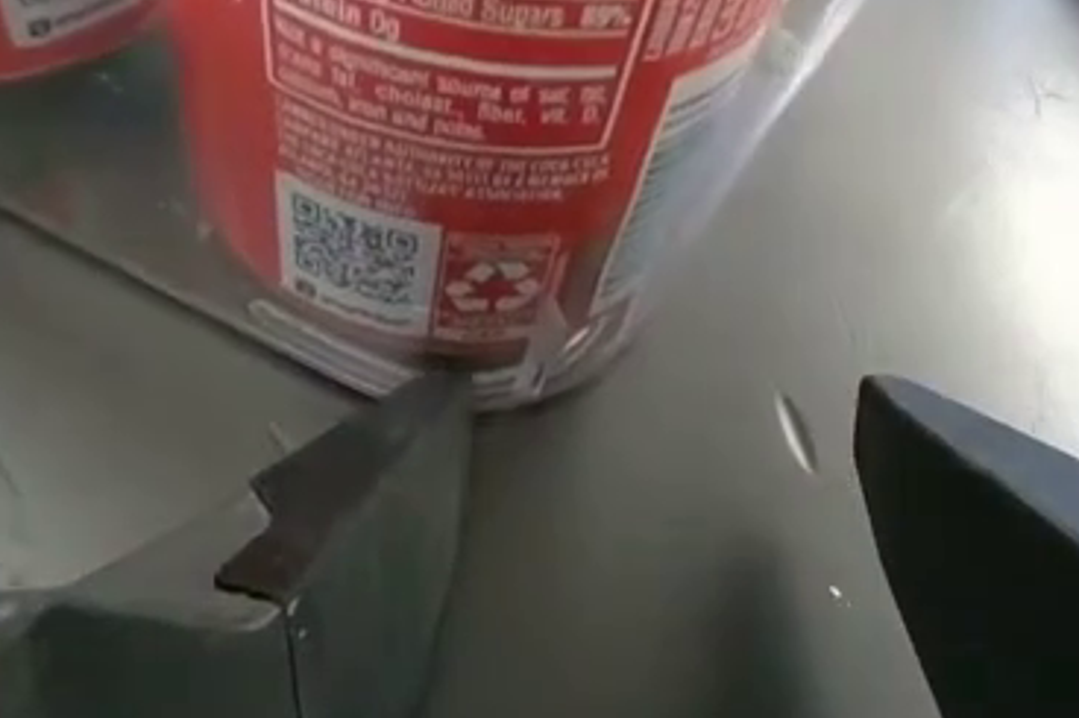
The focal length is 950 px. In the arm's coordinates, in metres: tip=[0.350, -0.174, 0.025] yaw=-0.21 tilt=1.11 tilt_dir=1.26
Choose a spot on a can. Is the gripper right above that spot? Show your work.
Can: at (511, 13)
Where the gripper would land: (628, 493)
Error right in the image ≈ -0.025 m
Error up in the image ≈ -0.003 m
Image right, in the arm's axes = (cos(yaw), sin(yaw)) = (cos(-0.21), sin(-0.21)) = (0.978, -0.208)
Image up, in the arm's axes = (-sin(yaw), cos(yaw)) = (0.208, 0.978)
Move = error right × image right + error up × image up = -0.025 × (0.978, -0.208) + (-0.003) × (0.208, 0.978) = (-0.025, 0.002) m
Target = tip + move = (0.350, -0.174) + (-0.025, 0.002) = (0.325, -0.172) m
Length of the move = √((-0.025)² + 0.002²) = 0.025 m
Lined up (within 0.02 m)? 0.025 ≥ 0.02, so no
